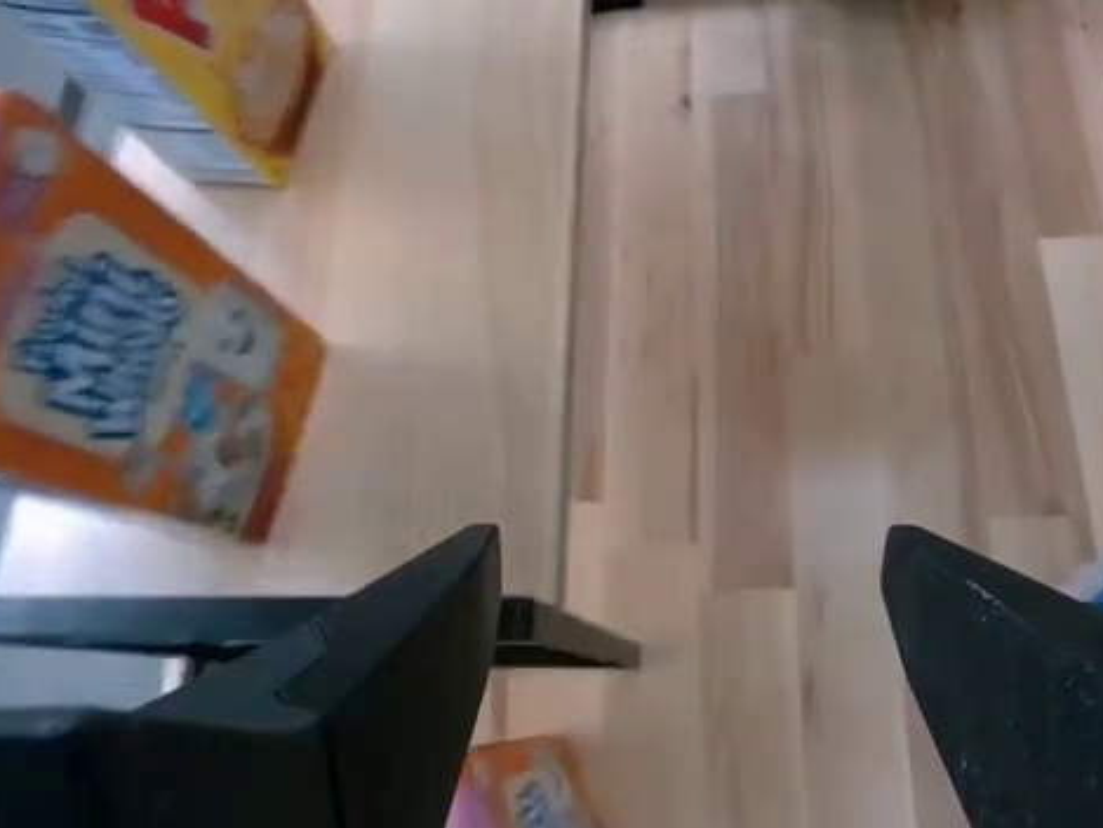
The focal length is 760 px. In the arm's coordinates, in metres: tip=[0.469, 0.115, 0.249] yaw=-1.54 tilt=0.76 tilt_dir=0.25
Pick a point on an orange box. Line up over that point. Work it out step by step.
Orange box: at (520, 808)
Going straight down, the gripper lands at: (778, 685)
Error right in the image: about -0.084 m
Error up in the image: about -0.044 m
Image right, in the arm's axes = (cos(yaw), sin(yaw)) = (cos(-1.54), sin(-1.54)) = (0.031, -1.000)
Image up, in the arm's axes = (-sin(yaw), cos(yaw)) = (1.000, 0.031)
Move = error right * image right + error up * image up = -0.084 * (0.031, -1.000) + (-0.044) * (1.000, 0.031) = (-0.047, 0.083) m
New position = tip + move = (0.469, 0.115) + (-0.047, 0.083) = (0.422, 0.198) m
Length of the move = sqrt((-0.047)^2 + 0.083^2) = 0.095 m
Lined up to begin with (within 0.02 m)? 0.095 >= 0.02, so no
